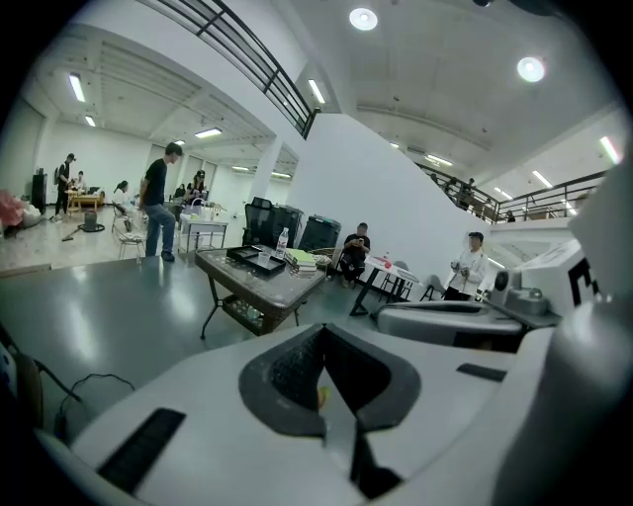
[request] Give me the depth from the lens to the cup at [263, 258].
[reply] 780 mm.
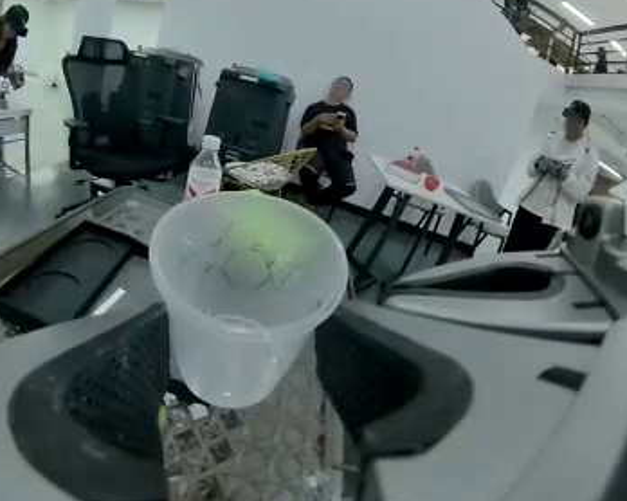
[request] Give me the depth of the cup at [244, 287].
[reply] 117 mm.
